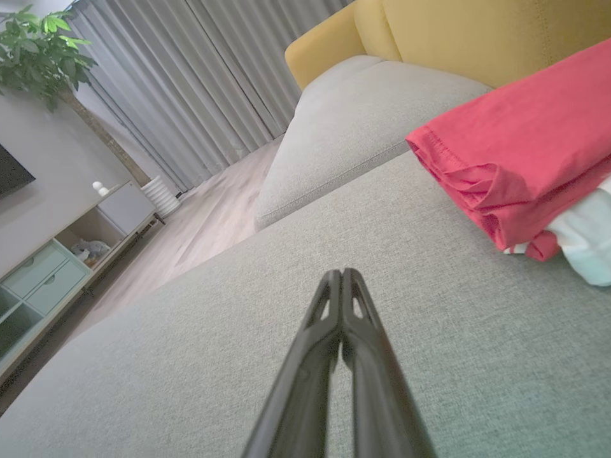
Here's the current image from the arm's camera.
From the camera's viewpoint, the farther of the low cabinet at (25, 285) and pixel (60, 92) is pixel (60, 92).
